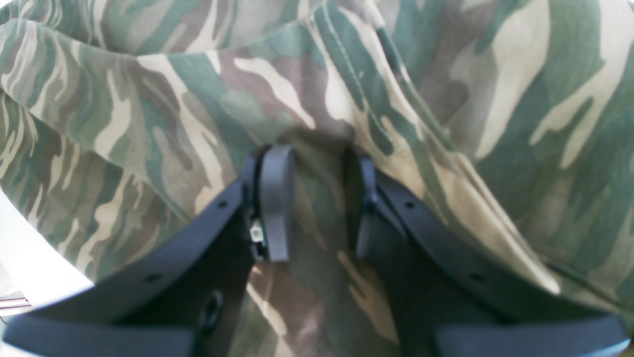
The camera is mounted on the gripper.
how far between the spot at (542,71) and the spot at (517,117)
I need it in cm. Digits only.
1.7
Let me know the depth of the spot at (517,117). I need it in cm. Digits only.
9.5
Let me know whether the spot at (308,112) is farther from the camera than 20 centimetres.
No
